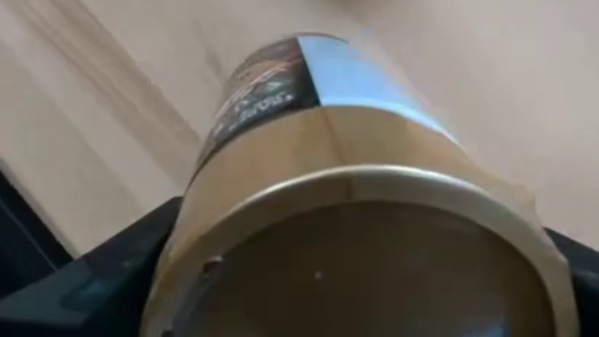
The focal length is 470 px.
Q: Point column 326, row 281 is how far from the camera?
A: It's roughly 0.068 m from the lens.
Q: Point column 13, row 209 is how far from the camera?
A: It's roughly 0.245 m from the lens.
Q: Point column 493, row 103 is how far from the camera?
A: It's roughly 0.216 m from the lens.
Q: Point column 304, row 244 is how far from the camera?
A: It's roughly 0.066 m from the lens.
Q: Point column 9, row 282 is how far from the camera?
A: It's roughly 0.249 m from the lens.
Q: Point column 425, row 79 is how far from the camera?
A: It's roughly 0.218 m from the lens.
